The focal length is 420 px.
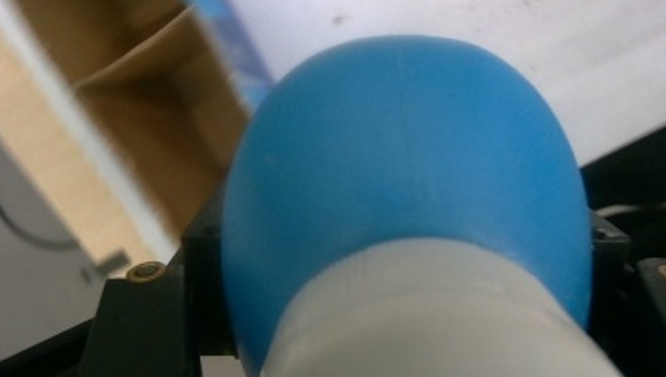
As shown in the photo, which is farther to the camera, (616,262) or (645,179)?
(645,179)

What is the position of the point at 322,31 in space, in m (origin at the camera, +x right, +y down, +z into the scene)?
(-0.010, -0.156, 0.411)

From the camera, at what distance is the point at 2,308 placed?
4.170ft

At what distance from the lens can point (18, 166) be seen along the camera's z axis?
1.146m

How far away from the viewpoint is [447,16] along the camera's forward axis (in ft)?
1.332

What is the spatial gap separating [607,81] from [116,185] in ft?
1.766

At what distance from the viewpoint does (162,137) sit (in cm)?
35.1

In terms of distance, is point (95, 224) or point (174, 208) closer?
point (174, 208)

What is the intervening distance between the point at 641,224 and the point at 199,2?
0.574m

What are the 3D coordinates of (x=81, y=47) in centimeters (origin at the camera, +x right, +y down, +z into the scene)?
(-18.5, -10.4, 30.7)

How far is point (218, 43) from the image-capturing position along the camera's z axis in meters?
0.268

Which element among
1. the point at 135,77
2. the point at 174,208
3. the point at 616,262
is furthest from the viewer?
the point at 135,77

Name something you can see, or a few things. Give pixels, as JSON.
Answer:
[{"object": "white sheet", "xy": [472, 35]}, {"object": "box", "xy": [139, 72]}, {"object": "blue bottle", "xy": [403, 170]}]

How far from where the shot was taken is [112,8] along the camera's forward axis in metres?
0.390

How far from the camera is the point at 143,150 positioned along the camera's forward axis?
0.313 m

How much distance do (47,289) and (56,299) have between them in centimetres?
3.9

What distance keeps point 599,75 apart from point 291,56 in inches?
12.47

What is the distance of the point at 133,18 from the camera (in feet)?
1.338
